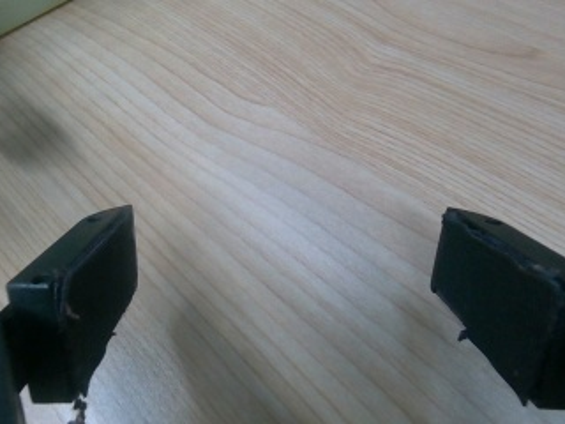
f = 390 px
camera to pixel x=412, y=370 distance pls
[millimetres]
105
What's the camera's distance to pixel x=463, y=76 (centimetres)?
16.4
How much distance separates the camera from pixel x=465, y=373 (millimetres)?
105
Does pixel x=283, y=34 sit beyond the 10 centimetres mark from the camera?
Yes
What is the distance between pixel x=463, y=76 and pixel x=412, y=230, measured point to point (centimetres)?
7.8
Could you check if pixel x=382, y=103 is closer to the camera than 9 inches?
Yes
